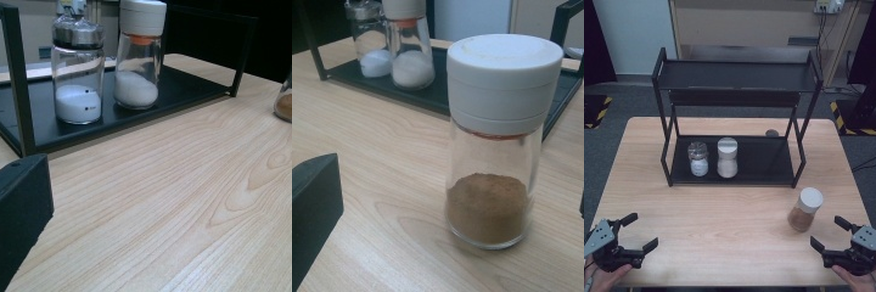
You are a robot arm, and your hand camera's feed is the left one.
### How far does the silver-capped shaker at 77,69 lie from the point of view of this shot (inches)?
12.2 inches.

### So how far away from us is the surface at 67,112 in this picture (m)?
0.336 meters.

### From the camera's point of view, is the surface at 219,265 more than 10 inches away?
No.

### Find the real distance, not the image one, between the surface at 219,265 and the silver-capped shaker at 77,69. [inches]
9.9 inches.

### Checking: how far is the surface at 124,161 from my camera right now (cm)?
30.2 centimeters.

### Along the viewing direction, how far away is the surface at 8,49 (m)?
0.214 meters.

